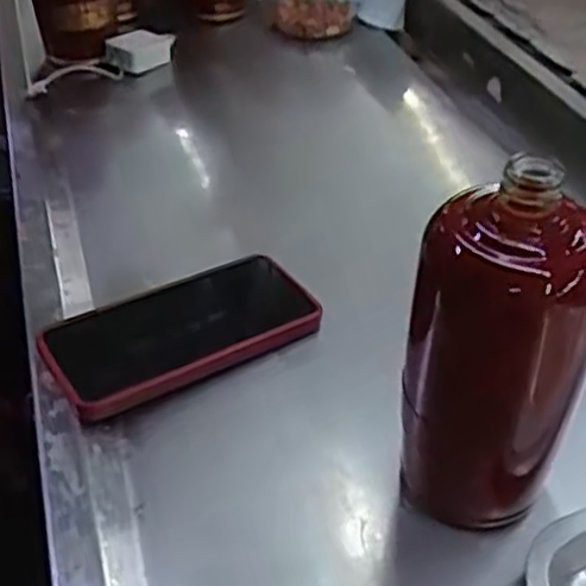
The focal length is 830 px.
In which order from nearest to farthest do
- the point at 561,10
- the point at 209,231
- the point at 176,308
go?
1. the point at 176,308
2. the point at 561,10
3. the point at 209,231

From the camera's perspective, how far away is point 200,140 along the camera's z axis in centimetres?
104.9

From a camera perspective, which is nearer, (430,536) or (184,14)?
(430,536)

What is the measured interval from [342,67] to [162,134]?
10.10 inches

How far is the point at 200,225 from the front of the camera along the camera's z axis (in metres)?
1.150

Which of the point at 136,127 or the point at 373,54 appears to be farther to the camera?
the point at 373,54

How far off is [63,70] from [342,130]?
1.442ft

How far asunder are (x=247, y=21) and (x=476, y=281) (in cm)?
77.7

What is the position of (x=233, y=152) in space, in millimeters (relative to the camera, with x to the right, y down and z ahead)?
(-80, -189, 1117)

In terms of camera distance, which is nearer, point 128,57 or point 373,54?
point 128,57

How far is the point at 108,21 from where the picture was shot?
0.860m

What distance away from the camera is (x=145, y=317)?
53.6cm

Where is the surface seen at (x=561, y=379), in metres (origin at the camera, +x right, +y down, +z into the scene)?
(0.123, 0.040, 0.374)

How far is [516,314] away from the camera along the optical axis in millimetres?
344

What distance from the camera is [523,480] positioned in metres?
0.411

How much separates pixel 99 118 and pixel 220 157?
0.256 meters

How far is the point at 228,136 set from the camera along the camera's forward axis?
108.0cm

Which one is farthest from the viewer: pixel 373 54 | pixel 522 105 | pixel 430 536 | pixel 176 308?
pixel 373 54

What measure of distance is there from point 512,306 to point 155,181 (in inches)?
29.22

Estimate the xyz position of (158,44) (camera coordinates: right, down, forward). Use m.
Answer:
(-0.145, -0.269, 0.899)

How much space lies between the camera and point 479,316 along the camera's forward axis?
35.3 cm

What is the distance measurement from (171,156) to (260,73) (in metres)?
0.153

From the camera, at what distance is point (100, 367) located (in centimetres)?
52.6
